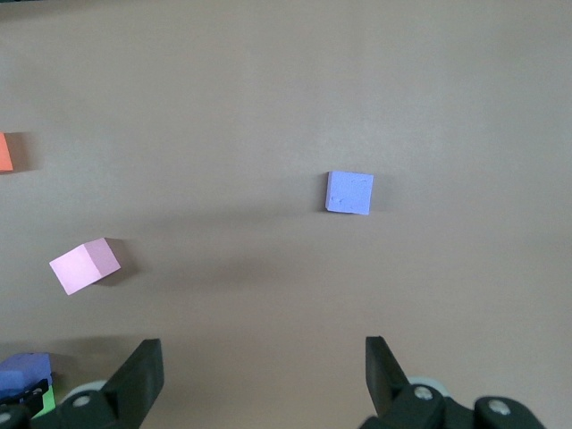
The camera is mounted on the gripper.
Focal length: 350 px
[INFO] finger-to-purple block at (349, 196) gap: 365 millimeters
